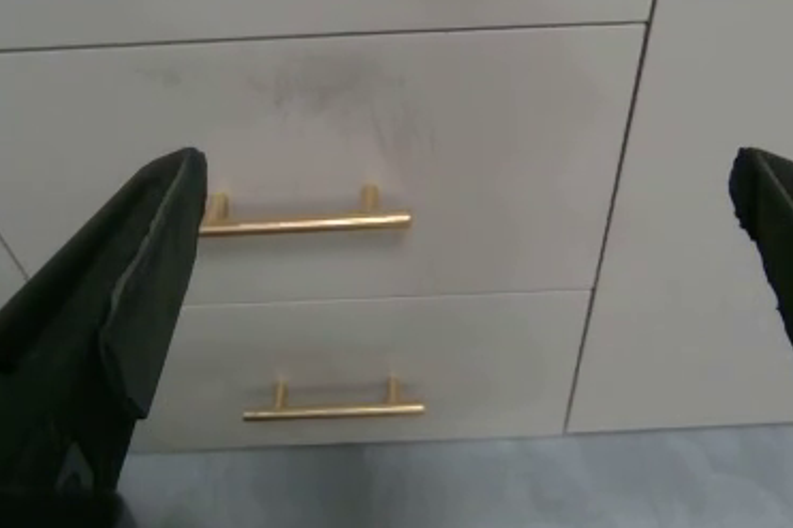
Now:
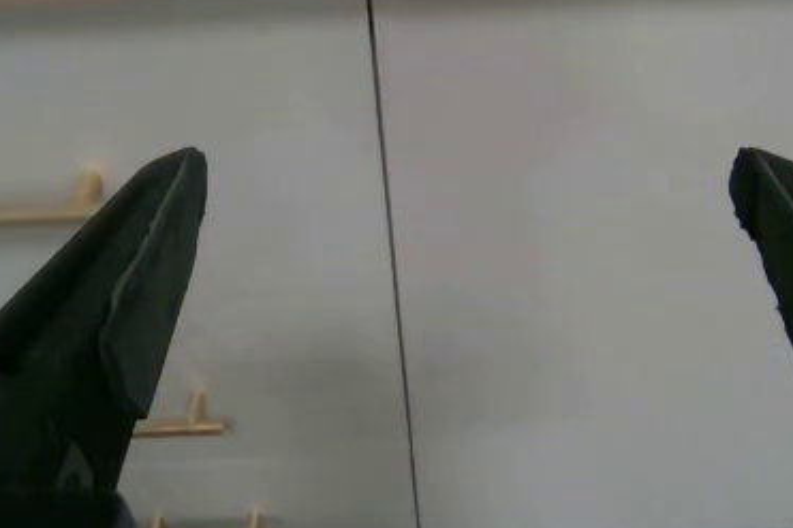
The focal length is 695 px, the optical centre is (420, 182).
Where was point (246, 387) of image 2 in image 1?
[432, 184]
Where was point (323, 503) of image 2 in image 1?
[461, 385]
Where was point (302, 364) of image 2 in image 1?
[513, 141]
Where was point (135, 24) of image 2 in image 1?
out of view
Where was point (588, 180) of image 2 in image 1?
out of view
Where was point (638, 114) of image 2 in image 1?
out of view
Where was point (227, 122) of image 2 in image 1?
out of view
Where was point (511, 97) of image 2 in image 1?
out of view
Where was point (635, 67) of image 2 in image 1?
out of view
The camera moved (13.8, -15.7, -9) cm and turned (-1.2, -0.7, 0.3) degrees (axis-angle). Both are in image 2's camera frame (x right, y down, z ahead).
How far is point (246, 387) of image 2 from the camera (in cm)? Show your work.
In image 1: (432, 184)
Lens distortion: small
Without the rotation = (432, 184) rotated by (1.2, 0.7, -0.3) degrees = (440, 169)
Disparity in y = 169 - 387 = -218 px
Pixels from centre = 169 - 182 = -13 px
Depth = (focal length * move down - pixels from centre * move ahead) / disparity = (695 * (-15.7) - (-13) * (-9)) / (-218) = (-10911.5 - 117) / (-218) = -11028.5 / (-218) = 50.6 cm
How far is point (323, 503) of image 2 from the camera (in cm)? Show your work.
In image 1: (461, 385)
Lens distortion: small
Without the rotation = (461, 385) rotated by (1.2, 0.7, -0.3) degrees = (470, 369)
Disparity in x = 470 - 323 = 147 px
Pixels from centre = 470 - 420 = 50 px
Depth = (focal length * move right - pixels from centre * move ahead) / disparity = (695 * 13.8 - 50 * (-9)) / 147 = (9591 - (-450)) / 147 = 10041 / 147 = 68.3 cm
